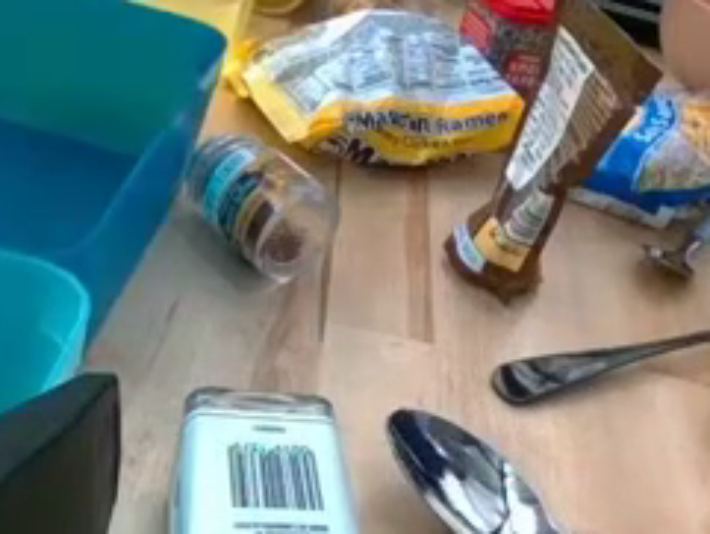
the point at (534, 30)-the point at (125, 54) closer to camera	point at (125, 54)
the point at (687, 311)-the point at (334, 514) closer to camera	point at (334, 514)
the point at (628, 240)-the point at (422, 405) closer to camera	point at (422, 405)
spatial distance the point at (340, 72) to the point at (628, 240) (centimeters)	16.6
